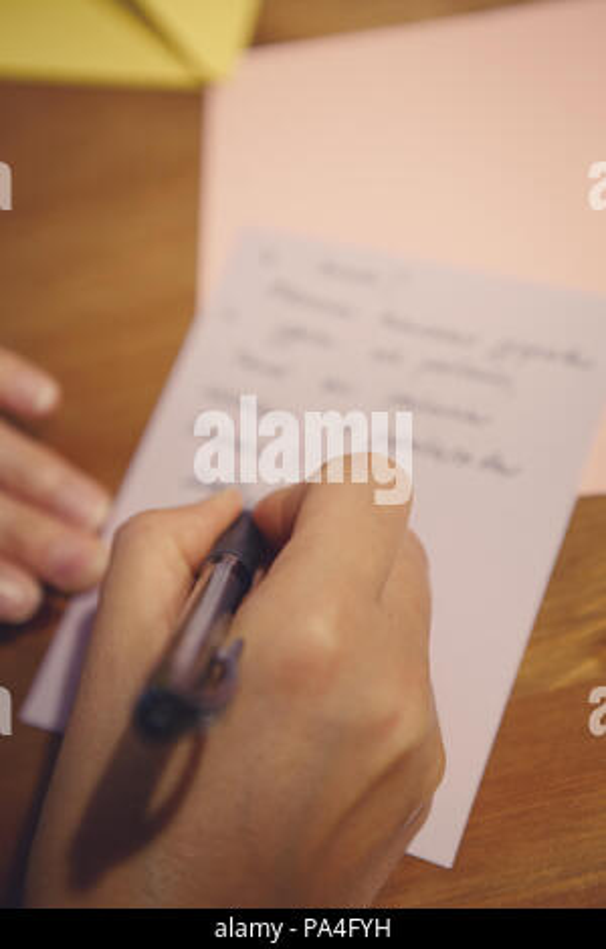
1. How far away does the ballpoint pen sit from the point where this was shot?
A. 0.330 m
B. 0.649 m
A
